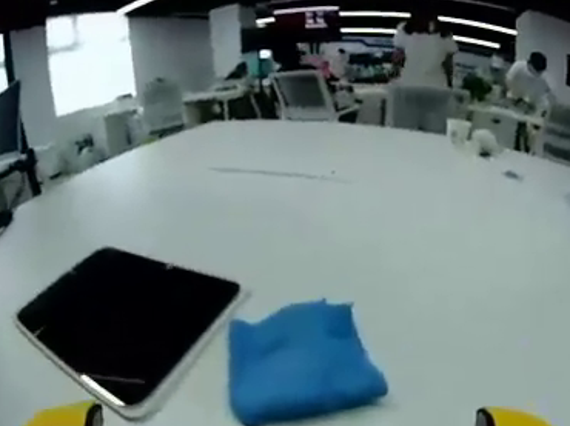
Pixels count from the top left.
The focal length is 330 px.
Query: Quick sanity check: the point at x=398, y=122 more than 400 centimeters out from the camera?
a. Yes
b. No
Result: b.
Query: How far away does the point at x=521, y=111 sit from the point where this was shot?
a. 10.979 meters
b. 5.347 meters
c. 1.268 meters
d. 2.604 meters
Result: d.
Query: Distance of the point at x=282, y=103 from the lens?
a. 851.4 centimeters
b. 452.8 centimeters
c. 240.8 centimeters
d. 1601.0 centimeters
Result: c.
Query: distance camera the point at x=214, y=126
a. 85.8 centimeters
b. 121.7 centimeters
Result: b.
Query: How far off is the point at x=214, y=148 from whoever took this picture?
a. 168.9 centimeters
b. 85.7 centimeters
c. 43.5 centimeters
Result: b.
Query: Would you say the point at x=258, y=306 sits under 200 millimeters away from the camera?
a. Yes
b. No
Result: b.
